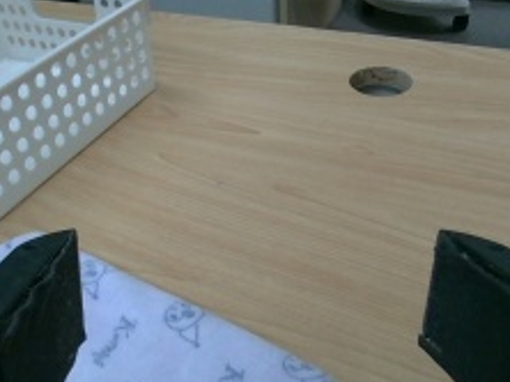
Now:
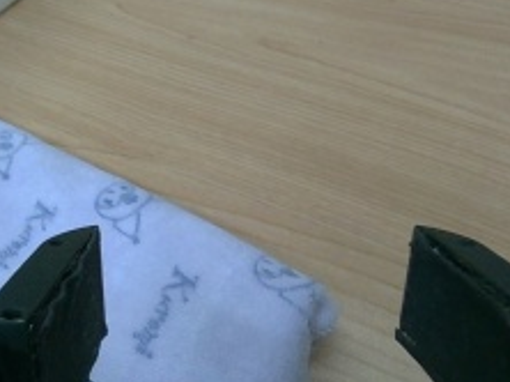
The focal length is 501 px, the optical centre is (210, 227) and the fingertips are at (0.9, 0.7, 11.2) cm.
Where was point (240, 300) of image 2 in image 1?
out of view
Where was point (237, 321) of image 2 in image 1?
out of view
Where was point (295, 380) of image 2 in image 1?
out of view
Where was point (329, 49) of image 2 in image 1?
[326, 193]
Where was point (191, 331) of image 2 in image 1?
out of view
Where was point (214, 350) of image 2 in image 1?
out of view
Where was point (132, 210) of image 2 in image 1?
[191, 322]
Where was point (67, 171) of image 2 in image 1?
[142, 293]
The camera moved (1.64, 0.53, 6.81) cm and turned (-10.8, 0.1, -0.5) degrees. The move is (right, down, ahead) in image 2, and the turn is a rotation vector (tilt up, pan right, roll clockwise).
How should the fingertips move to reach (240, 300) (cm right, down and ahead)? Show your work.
Same point in image 1: out of view, so can't triangulate
Depth: about 13.5 cm
Right of the camera = (x - centre x) * depth / focal length = (240 - 210) * 13.5 / 501 = 0.8 cm
Down from the camera = (y - centre y) * depth / focal length = (300 - 227) * 13.5 / 501 = 2.0 cm
Offset = (right, down, depth) - fingertips = (0.8, 2.0, 13.5) - (0.9, 0.7, 11.2) = (-0.1, 1.3, 2.3) cm
Between the fingers? no
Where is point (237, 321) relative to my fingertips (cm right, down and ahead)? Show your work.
Same point in image 1: out of view, so can't triangulate
Depth: about 13.1 cm
Right of the camera = (x - centre x) * depth / focal length = (237 - 210) * 13.1 / 501 = 0.7 cm
Down from the camera = (y - centre y) * depth / focal length = (321 - 227) * 13.1 / 501 = 2.5 cm
Offset = (right, down, depth) - fingertips = (0.7, 2.5, 13.1) - (0.9, 0.7, 11.2) = (-0.2, 1.8, 1.9) cm
Between the fingers? no
